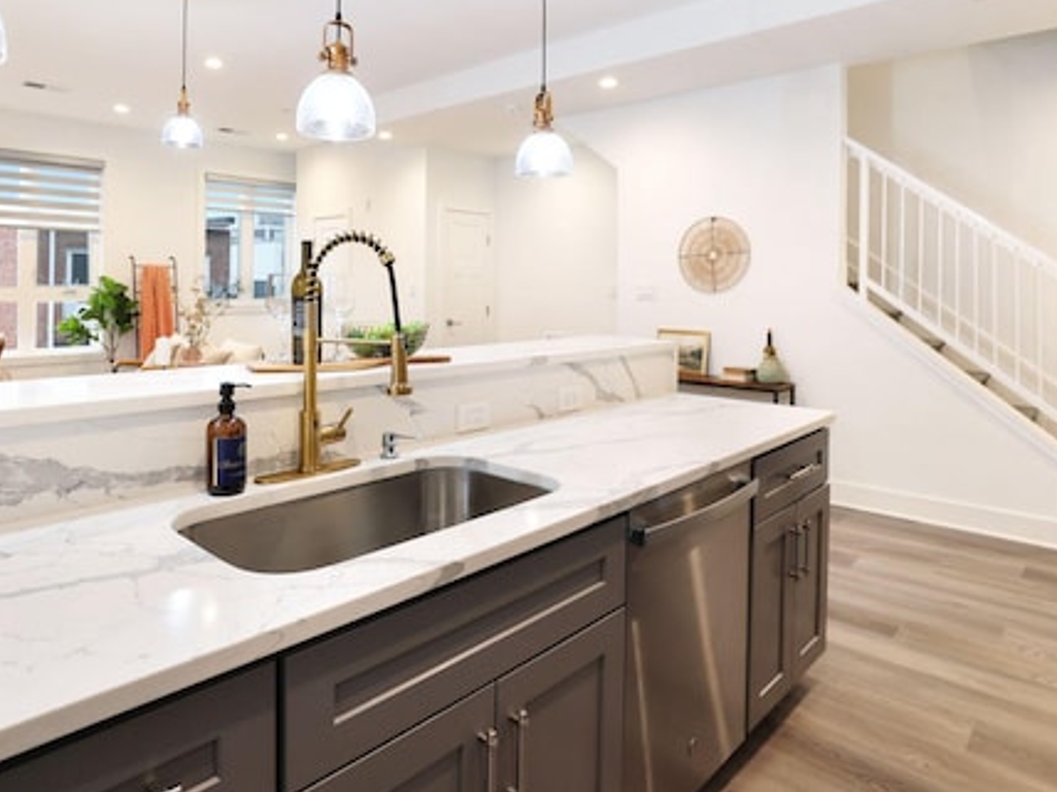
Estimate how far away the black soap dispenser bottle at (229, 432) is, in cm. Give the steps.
Endpoints: (226, 381), (226, 496)
True size ≈ 23.4 cm
Size in pixels = 496 − 381 = 115 px
Focal length ≈ 700 px
Distance from the camera = focal length × true size ÷ size in pixels = 700 × 23.4 ÷ 115 = 142.4 cm
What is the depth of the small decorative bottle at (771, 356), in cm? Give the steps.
Endpoints: (767, 329), (787, 384)
True size ≈ 36.7 cm
Size in pixels = √((787 − 767)² + (384 − 329)²) = 59 px
Distance from the camera = focal length × true size ÷ size in pixels = 700 × 36.7 ÷ 59 = 435.4 cm
